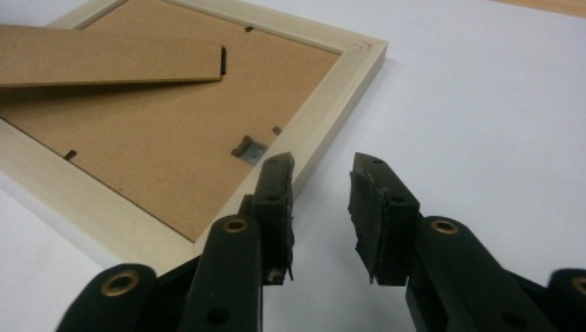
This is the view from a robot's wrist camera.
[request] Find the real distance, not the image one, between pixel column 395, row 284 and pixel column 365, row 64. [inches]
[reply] ~6.0 inches
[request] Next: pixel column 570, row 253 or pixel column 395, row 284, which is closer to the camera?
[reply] Pixel column 395, row 284
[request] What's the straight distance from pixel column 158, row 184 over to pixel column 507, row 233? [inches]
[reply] ~7.0 inches
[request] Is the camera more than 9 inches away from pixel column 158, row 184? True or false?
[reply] False
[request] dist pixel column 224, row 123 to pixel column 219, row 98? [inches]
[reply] ~0.9 inches
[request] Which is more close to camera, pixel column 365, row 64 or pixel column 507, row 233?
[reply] Pixel column 507, row 233
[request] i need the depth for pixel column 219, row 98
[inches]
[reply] ~7.4 inches
